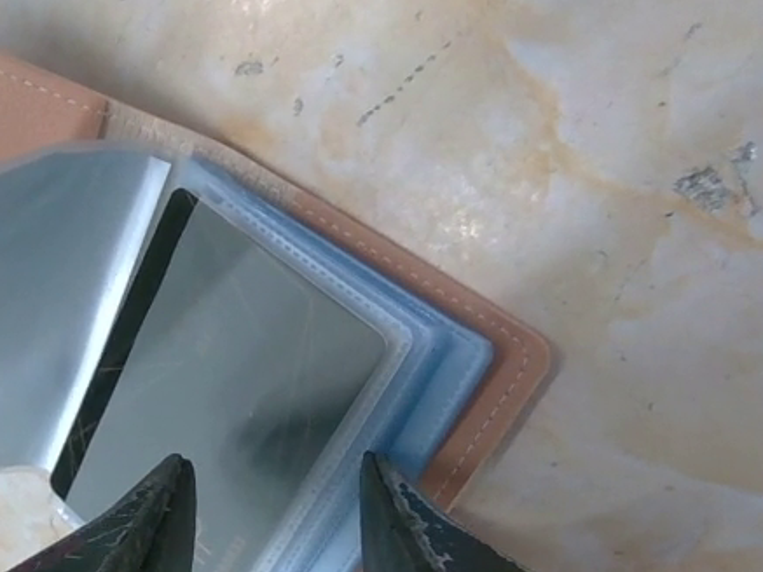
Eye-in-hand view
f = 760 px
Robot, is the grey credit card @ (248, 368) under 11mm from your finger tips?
No
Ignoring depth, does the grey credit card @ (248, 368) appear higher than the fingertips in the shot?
Yes
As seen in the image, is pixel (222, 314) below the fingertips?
No
